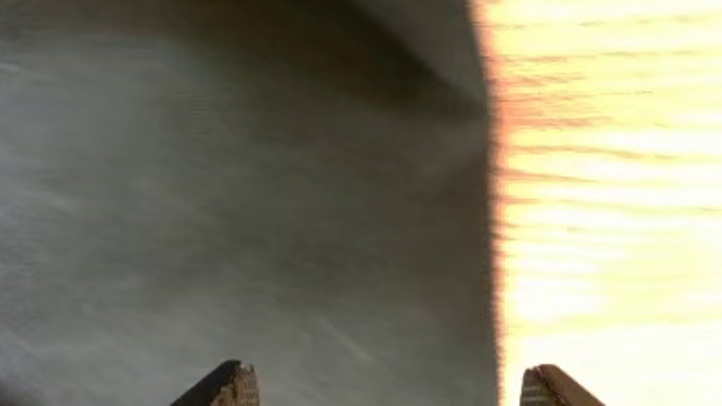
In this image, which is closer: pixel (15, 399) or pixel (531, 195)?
pixel (531, 195)
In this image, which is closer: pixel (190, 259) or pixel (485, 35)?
pixel (485, 35)
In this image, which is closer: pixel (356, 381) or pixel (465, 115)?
pixel (465, 115)
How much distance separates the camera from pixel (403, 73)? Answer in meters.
0.153
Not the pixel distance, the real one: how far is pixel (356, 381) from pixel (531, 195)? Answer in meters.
0.093
